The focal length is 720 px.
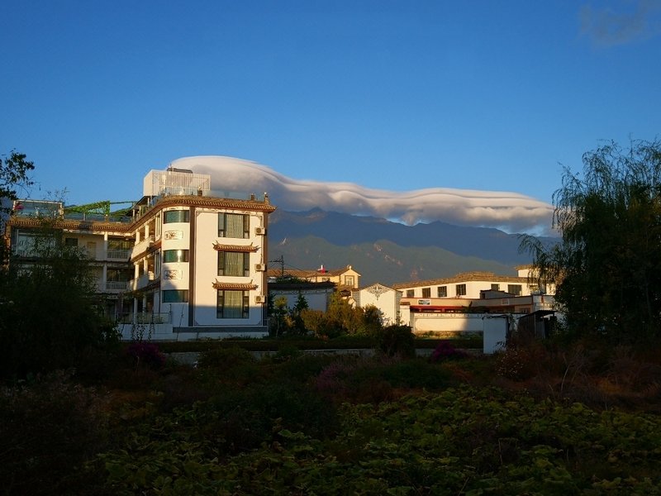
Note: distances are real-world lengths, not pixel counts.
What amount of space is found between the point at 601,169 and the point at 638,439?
18.7 metres

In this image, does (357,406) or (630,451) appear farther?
(357,406)

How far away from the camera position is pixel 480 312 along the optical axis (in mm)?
59062

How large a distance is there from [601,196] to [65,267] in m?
19.7

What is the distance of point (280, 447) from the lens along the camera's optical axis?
1006cm

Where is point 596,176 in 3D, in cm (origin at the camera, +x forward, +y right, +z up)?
(2791, 1024, 276)

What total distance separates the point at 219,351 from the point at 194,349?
8213mm

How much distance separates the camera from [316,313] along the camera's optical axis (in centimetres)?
5125

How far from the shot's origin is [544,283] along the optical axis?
99.1 ft

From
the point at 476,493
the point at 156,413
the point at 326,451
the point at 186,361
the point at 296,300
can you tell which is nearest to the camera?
the point at 476,493

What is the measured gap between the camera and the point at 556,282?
29188 millimetres

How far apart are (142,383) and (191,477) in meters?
10.5

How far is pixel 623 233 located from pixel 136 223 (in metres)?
46.2

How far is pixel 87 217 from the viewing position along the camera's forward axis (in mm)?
64312

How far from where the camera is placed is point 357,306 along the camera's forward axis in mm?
55344

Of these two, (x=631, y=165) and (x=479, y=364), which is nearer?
(x=479, y=364)

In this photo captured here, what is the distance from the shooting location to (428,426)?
1202cm

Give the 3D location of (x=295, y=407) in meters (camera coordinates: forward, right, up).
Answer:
(11.62, -0.56, -2.55)

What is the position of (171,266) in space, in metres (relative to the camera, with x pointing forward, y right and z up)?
(52.22, -11.47, -1.34)

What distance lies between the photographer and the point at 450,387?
16.9 meters

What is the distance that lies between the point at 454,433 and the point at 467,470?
9.41ft

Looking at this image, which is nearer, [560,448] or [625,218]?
[560,448]

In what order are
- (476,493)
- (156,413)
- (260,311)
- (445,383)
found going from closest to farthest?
1. (476,493)
2. (156,413)
3. (445,383)
4. (260,311)
